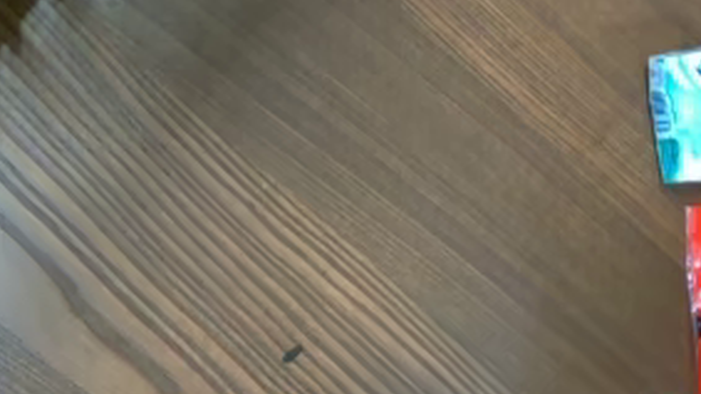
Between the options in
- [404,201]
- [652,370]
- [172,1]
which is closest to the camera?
[172,1]

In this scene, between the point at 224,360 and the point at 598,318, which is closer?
the point at 224,360

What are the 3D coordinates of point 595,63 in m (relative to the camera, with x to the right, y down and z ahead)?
(0.140, -0.077, 0.460)

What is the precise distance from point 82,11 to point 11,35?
0.128 feet

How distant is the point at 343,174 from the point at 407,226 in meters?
0.046

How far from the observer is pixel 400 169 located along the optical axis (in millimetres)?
448

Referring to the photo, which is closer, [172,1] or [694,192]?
[172,1]

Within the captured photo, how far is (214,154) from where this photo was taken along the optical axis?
1.415 feet

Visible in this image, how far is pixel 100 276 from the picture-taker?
1.406ft

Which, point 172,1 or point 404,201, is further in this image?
point 404,201

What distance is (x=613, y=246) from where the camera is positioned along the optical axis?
1.549ft

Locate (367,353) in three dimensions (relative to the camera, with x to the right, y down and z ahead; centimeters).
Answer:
(0.9, 8.6, 45.6)

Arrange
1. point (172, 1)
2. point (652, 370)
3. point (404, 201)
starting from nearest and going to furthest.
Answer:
point (172, 1) → point (404, 201) → point (652, 370)

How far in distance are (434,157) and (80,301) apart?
20.6 centimetres

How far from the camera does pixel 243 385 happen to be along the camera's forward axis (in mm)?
447

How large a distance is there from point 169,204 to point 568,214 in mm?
224

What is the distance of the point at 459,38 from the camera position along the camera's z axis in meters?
0.447

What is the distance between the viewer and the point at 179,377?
17.35 inches

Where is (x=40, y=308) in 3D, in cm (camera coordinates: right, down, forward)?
(-16.4, 5.9, 42.6)

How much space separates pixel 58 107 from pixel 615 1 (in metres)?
0.316

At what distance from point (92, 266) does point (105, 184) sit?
44mm

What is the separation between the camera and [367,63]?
1.443ft

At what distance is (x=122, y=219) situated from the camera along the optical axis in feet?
1.402
